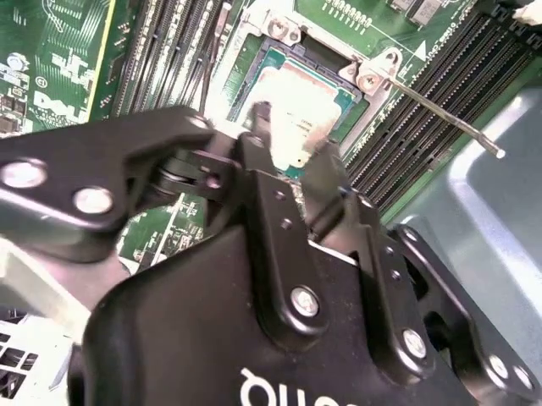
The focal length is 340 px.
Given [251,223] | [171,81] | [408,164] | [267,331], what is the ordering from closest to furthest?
[267,331] < [251,223] < [171,81] < [408,164]

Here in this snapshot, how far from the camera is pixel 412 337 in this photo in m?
0.075

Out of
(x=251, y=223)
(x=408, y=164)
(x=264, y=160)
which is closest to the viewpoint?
(x=251, y=223)

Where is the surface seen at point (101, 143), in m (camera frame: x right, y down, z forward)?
(-0.040, -0.014, 0.079)

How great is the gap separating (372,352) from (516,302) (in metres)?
0.086

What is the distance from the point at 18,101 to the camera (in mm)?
163

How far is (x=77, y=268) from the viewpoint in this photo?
0.065m

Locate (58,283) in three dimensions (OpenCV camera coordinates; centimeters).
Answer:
(-3.8, 1.5, 6.1)

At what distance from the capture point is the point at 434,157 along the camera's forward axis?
0.177 meters

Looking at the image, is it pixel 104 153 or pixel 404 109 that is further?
pixel 404 109

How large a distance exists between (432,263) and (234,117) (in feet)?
0.352

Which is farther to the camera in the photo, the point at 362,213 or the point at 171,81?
the point at 171,81

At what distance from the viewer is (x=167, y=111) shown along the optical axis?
107 mm

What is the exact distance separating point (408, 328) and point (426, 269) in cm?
4.2

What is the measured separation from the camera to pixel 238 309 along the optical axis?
6.6 centimetres

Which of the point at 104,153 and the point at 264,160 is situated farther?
the point at 264,160

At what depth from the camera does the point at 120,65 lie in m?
0.144

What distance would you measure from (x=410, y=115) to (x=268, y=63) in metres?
0.075

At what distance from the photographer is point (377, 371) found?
0.071m

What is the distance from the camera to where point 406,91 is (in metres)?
0.147

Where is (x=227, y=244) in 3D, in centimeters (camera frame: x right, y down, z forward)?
(-1.0, 1.0, 7.9)

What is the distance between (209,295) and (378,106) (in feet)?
0.434

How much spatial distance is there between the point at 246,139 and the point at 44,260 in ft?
0.234
